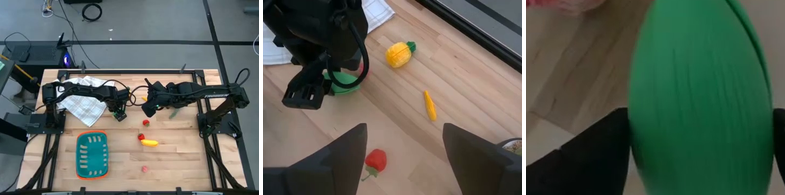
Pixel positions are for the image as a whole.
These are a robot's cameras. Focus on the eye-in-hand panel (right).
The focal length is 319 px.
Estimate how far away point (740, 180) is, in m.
0.092
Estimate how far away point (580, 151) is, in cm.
7.3
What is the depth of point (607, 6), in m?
0.115
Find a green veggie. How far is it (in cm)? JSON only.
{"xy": [699, 98], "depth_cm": 8.7}
